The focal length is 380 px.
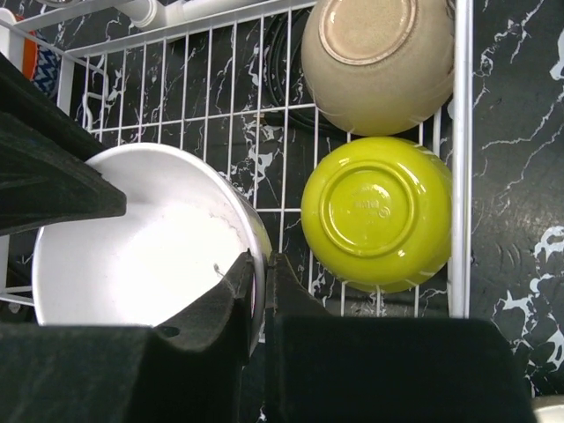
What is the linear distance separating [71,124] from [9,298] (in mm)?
286

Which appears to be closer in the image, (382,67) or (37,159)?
(37,159)

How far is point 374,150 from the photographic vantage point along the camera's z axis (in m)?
0.24

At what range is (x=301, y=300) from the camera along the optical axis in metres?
0.09

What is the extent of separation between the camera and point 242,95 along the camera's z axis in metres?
0.38

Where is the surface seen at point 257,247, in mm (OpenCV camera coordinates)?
(-9, 13, 134)

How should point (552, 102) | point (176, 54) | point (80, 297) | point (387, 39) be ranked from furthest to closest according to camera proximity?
1. point (176, 54)
2. point (552, 102)
3. point (387, 39)
4. point (80, 297)

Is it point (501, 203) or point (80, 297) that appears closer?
point (80, 297)

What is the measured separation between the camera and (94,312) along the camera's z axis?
0.17 m

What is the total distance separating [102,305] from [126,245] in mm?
30

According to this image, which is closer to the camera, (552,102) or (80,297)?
(80,297)

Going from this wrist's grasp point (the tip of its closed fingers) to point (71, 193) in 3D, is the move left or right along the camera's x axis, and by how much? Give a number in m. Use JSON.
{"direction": "left", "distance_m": 0.078}

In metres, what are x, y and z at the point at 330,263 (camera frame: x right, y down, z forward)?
(0.032, 0.034, 0.248)

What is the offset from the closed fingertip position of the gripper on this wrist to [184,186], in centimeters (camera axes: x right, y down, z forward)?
(-3.5, -3.0, 1.9)

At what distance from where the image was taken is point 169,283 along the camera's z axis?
18.1 cm

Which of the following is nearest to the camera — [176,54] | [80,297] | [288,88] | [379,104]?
[80,297]

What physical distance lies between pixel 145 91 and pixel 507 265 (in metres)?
0.40

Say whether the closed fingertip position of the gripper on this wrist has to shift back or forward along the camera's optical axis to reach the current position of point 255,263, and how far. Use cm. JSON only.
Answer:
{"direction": "back", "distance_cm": 1.9}

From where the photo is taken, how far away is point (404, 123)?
26.2 centimetres

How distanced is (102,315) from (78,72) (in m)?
0.41

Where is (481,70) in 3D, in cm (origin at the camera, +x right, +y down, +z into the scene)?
(15.7, -11.1, 30.0)

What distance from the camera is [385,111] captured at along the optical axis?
0.25 metres

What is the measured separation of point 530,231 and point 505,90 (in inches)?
4.29

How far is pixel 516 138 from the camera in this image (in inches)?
11.28

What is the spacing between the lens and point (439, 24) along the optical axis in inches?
8.75

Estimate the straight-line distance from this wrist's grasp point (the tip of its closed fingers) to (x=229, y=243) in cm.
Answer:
2.9

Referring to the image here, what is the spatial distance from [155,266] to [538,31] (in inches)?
12.51
